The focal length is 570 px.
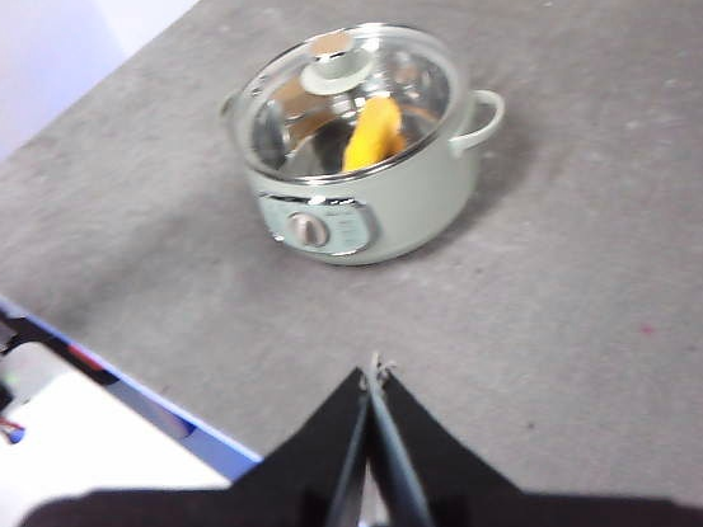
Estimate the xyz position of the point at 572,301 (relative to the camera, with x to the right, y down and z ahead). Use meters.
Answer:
(0.200, 0.035, 0.512)

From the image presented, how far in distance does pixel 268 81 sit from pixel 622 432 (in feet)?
1.57

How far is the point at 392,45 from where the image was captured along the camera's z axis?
591 mm

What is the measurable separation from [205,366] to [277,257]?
14.2 cm

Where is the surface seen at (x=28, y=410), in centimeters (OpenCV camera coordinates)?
(-32.5, 14.9, 59.4)

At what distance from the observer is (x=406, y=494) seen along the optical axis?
86 millimetres

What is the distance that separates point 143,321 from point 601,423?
0.46 meters

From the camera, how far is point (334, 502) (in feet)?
0.27

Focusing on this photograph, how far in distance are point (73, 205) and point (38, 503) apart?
1.319ft

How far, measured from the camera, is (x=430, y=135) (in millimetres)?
499

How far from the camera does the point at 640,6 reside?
0.75 m

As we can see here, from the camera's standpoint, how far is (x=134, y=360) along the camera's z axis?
0.60 m

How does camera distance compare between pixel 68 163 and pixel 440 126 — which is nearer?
pixel 440 126

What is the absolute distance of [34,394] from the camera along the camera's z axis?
60.5 centimetres

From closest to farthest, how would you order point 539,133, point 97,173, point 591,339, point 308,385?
point 591,339, point 308,385, point 539,133, point 97,173

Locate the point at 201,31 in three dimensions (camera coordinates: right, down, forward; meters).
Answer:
(-0.257, -0.400, 1.006)

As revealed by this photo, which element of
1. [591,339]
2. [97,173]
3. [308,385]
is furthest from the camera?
[97,173]

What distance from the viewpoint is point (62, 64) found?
4.961 feet

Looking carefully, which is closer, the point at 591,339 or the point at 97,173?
the point at 591,339

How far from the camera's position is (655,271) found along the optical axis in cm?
50.9

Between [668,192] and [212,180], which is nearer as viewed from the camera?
[668,192]

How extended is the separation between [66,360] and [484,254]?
457 millimetres

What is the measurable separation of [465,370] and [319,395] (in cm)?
13.4
